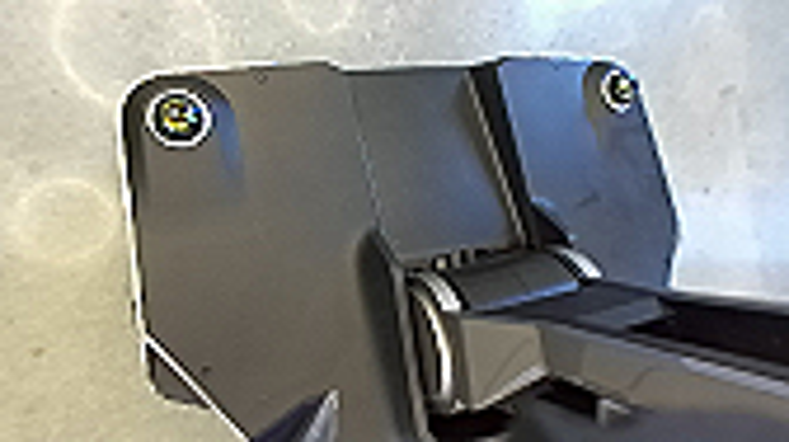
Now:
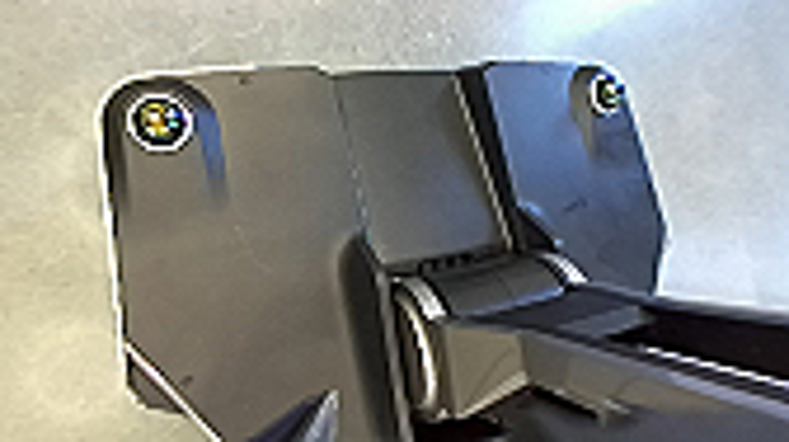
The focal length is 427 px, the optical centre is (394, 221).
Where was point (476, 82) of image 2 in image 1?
[490, 78]
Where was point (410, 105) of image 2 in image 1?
[424, 101]
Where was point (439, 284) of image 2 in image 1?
[454, 278]
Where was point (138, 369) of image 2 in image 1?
[160, 359]
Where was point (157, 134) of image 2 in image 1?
[175, 129]
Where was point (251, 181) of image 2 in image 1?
[267, 175]
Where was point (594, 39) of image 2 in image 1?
[605, 35]
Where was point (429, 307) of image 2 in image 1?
[447, 302]
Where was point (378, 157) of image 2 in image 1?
[391, 153]
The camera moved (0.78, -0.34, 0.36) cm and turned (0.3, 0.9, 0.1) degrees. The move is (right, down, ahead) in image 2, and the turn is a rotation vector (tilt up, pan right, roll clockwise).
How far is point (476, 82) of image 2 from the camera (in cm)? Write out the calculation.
In image 1: (490, 78)
Lens distortion: small
Without the rotation = (490, 78) rotated by (-0.3, -0.9, -0.1) degrees = (483, 81)
Shift in x = 483 − 476 = 7 px, too small to triangulate
Estimated depth ≈ 54.6 cm
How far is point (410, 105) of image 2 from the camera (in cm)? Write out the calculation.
In image 1: (424, 101)
Lens distortion: small
Without the rotation = (424, 101) rotated by (-0.3, -0.9, -0.1) degrees = (417, 103)
Shift in x = 417 − 410 = 7 px, too small to triangulate
Estimated depth ≈ 54.3 cm
